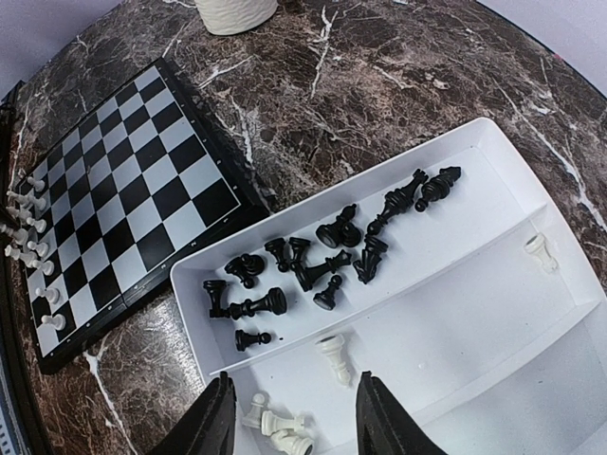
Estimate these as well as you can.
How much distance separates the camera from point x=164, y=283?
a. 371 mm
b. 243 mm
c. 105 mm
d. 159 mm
b.
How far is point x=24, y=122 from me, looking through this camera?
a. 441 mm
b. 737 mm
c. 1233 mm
a.
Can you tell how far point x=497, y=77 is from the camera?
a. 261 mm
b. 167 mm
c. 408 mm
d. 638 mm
a.
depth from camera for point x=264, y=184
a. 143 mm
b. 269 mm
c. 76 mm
b.
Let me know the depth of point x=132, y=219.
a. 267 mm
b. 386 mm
a.
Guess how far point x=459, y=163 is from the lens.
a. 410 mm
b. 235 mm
b.
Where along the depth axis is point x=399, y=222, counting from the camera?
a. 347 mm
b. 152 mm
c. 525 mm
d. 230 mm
d.
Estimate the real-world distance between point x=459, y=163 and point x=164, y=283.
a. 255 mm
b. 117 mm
a.
